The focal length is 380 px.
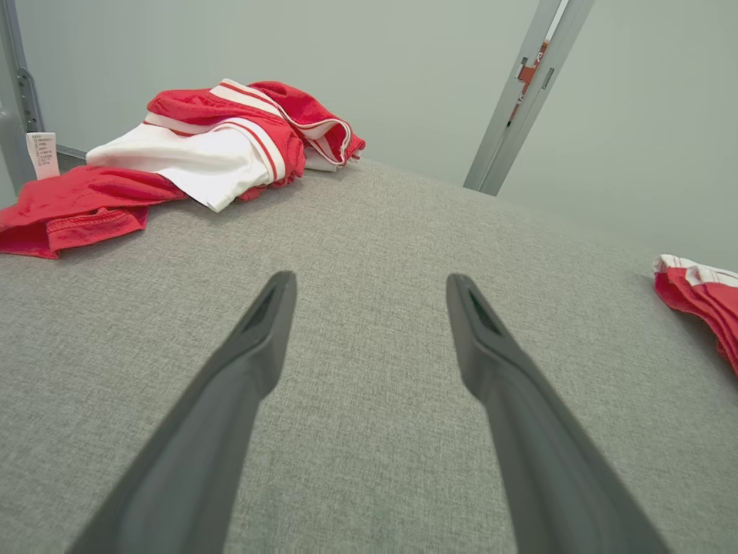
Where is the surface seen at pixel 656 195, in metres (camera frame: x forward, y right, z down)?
(0.736, 0.565, -0.160)

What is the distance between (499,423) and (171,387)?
16.7 centimetres

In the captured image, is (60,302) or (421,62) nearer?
(60,302)

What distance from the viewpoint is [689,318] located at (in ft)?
1.090

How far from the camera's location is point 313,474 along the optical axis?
0.563 feet

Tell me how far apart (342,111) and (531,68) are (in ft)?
1.142

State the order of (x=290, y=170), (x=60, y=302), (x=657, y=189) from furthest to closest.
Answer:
(x=657, y=189) > (x=290, y=170) > (x=60, y=302)

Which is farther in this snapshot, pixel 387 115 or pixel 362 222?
pixel 387 115

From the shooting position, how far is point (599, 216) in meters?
0.779

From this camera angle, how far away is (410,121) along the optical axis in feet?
2.375

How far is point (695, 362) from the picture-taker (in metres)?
0.287

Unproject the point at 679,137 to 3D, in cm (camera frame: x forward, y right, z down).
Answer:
(66.9, 56.1, -25.2)

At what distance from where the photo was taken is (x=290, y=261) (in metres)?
0.265

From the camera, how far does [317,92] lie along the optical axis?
2.346ft

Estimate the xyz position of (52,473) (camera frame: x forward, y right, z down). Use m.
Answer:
(0.148, -0.130, 0.081)

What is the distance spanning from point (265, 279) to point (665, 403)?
0.274m

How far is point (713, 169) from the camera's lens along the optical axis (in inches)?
27.23

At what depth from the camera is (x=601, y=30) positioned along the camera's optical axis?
0.594 m

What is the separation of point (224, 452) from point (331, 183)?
334 millimetres

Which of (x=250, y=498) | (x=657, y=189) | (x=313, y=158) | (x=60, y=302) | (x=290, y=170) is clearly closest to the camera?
(x=250, y=498)

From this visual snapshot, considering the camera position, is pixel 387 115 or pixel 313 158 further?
pixel 387 115

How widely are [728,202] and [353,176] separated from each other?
0.787 m

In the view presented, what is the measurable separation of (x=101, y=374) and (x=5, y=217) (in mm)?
127
